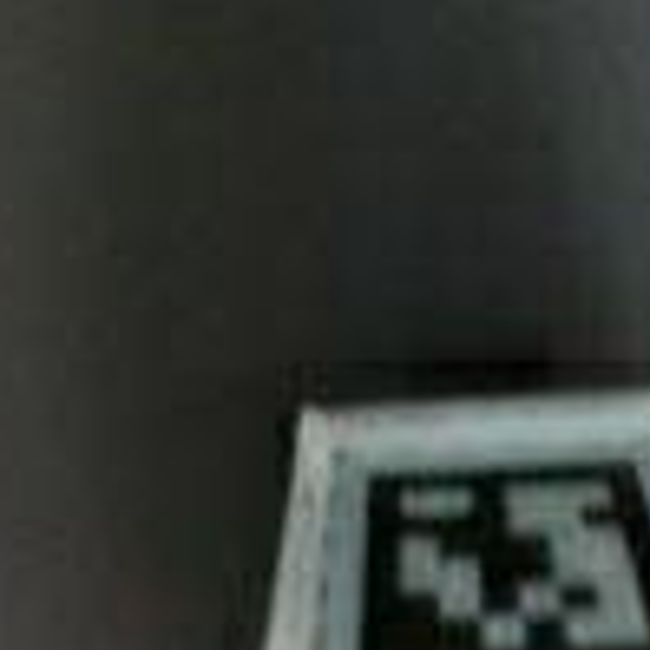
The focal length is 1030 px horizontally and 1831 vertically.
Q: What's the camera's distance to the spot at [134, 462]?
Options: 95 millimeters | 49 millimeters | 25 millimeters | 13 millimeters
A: 95 millimeters
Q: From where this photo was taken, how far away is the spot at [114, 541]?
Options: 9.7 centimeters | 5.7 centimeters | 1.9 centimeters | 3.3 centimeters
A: 9.7 centimeters
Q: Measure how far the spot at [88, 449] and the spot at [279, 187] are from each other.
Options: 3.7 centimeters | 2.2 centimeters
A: 2.2 centimeters
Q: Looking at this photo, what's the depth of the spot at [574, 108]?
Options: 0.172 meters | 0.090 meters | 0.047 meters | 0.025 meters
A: 0.090 meters
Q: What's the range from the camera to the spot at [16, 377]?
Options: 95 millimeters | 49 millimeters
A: 95 millimeters
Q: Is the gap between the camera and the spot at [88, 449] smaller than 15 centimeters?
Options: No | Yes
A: Yes
